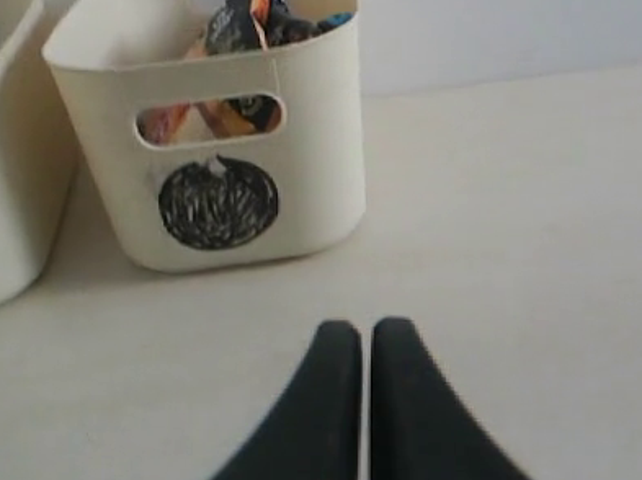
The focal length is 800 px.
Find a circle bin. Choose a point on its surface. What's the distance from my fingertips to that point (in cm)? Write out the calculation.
Where the fingertips would meet: at (369, 373), depth ~ 12.0 cm
Circle bin: at (116, 48), depth ~ 58.1 cm
Ahead = object depth - fingertip depth = 58.1 - 12.0 = 46.1 cm
Right of the fingertips ~ -18.4 cm
Down from the fingertips ~ -11.2 cm
Total distance = sqrt(ahead**2 + right**2 + down**2) = sqrt(46.1**2 + (-18.4)**2 + (-11.2)**2) = 50.9 cm
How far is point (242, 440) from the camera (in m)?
0.366
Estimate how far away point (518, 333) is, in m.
0.408
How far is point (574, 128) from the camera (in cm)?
60.0
